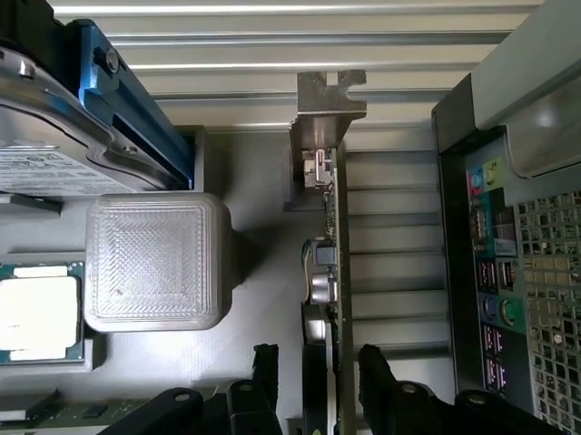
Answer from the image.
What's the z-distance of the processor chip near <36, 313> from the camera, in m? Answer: approx. 0.190 m
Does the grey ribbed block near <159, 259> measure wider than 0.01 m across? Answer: yes
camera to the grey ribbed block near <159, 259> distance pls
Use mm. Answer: approx. 71 mm
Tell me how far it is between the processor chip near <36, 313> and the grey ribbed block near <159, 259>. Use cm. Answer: approx. 16.7 cm
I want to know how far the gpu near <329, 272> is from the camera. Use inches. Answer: approx. 5.5 in
